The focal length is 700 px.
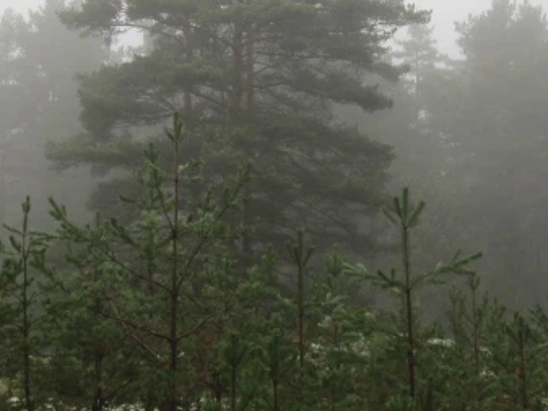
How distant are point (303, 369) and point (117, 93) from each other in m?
10.8

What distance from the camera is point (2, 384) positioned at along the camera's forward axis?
47.8ft

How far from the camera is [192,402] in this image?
889cm

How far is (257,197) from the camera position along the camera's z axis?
16583 millimetres

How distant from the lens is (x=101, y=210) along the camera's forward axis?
1757 cm

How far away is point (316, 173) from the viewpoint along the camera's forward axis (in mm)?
18106

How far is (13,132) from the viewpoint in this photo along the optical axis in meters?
35.7

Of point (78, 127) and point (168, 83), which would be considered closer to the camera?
point (168, 83)

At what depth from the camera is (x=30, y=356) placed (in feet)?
27.1

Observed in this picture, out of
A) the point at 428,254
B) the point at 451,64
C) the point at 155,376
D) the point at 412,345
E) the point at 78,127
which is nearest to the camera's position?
the point at 412,345

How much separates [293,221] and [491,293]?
41.3 ft

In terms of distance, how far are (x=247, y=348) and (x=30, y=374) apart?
292 centimetres

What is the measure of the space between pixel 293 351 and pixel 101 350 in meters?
2.29

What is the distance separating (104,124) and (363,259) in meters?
13.0

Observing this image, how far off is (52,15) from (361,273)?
104 ft

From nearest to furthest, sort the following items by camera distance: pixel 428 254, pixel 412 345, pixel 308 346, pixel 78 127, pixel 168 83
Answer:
pixel 412 345 → pixel 308 346 → pixel 168 83 → pixel 428 254 → pixel 78 127

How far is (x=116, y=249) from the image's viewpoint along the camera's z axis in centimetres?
1619

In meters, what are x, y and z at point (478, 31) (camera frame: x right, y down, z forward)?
(10.41, -8.89, 35.23)

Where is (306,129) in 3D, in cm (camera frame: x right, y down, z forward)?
(80, -192, 1725)

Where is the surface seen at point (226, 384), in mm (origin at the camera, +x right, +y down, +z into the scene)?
(-471, 1711, 7046)

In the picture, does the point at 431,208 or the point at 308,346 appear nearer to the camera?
the point at 308,346

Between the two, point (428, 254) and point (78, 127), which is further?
point (78, 127)

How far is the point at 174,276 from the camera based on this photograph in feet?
26.8
